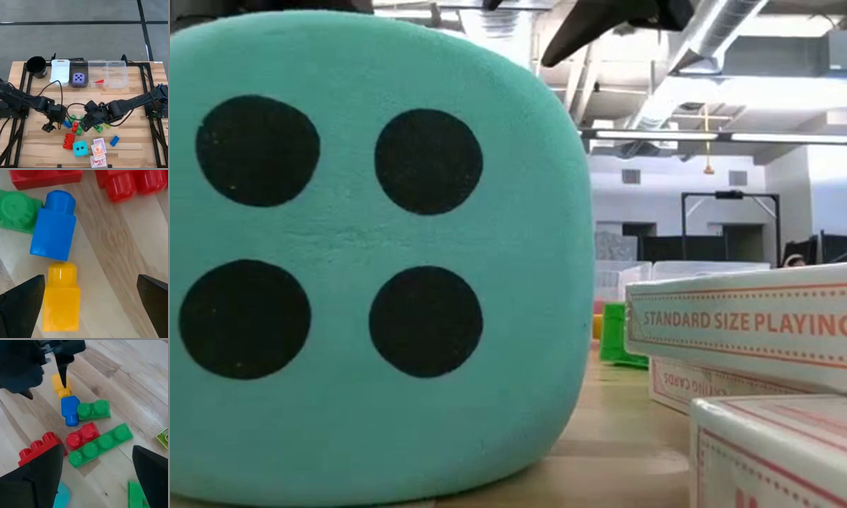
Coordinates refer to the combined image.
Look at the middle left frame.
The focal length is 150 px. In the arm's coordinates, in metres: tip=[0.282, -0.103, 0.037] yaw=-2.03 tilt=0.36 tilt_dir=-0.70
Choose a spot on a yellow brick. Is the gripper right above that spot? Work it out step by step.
Yellow brick: pixel (61, 296)
Spot straight below the gripper: (85, 273)
Gap right in the image ~ -0.024 m
Gap up in the image ~ -0.015 m
Image right, in the arm's axes = (cos(yaw), sin(yaw)) = (cos(-2.03), sin(-2.03)) = (-0.443, -0.896)
Image up, in the arm's axes = (-sin(yaw), cos(yaw)) = (0.896, -0.443)
Move = gap right * image right + gap up * image up = -0.024 * (-0.443, -0.896) + (-0.015) * (0.896, -0.443) = (-0.003, 0.028) m
New position = tip + move = (0.282, -0.103) + (-0.003, 0.028) = (0.279, -0.075) m
Distance to move = sqrt((-0.003)**2 + 0.028**2) = 0.028 m
Lined up (within 0.02 m)? 0.028 >= 0.02, so no
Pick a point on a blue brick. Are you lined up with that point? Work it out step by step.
Blue brick: pixel (53, 225)
Spot straight below the gripper: (85, 273)
Gap right in the image ~ -0.030 m
Gap up in the image ~ 0.042 m
Image right, in the arm's axes = (cos(yaw), sin(yaw)) = (cos(-2.03), sin(-2.03)) = (-0.443, -0.896)
Image up, in the arm's axes = (-sin(yaw), cos(yaw)) = (0.896, -0.443)
Move = gap right * image right + gap up * image up = -0.030 * (-0.443, -0.896) + 0.042 * (0.896, -0.443) = (0.051, 0.008) m
New position = tip + move = (0.282, -0.103) + (0.051, 0.008) = (0.333, -0.095) m
Distance to move = sqrt(0.051**2 + 0.008**2) = 0.052 m
Lined up (within 0.02 m)? 0.052 >= 0.02, so no
